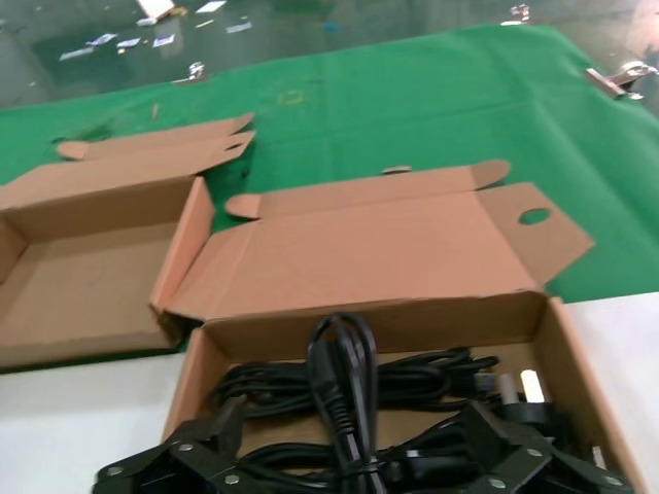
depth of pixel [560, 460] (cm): 11
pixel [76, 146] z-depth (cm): 63
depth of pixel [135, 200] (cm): 45
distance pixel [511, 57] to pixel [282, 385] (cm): 59
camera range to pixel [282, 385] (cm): 28
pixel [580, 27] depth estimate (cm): 230
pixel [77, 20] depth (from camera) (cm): 380
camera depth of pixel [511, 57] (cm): 61
